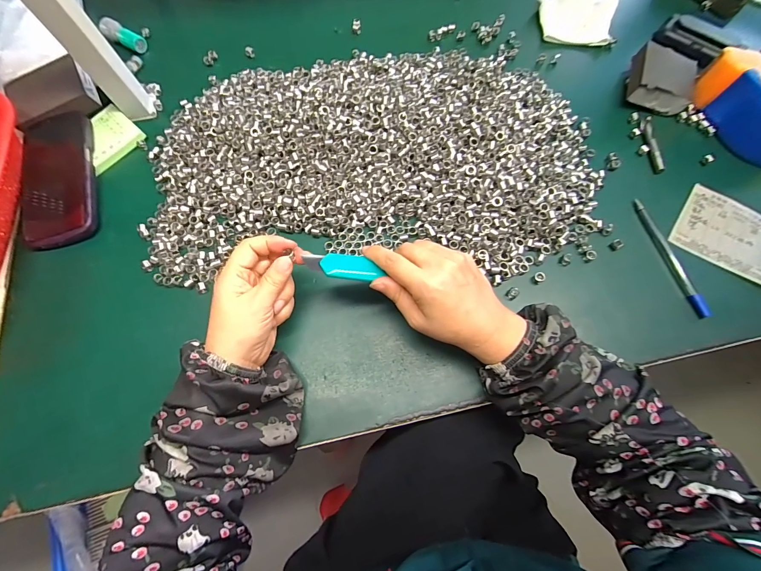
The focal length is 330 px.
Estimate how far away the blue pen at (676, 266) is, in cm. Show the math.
Edge pixels: (633, 201), (707, 317)
Real size parallel to the image plane: about 14.7 cm
Size in pixels = sqrt((707 - 633)^2 + (317 - 201)^2) = 138 px
Distance = focal length * real size / size in pixels = 330 * 14.7 / 138 = 35.2 cm
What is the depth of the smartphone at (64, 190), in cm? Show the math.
Edge pixels: (60, 114), (59, 247)
Real size parallel to the image plane: about 15.6 cm
Size in pixels = sqrt((60 - 59)^2 + (247 - 114)^2) = 133 px
Distance = focal length * real size / size in pixels = 330 * 15.6 / 133 = 38.7 cm
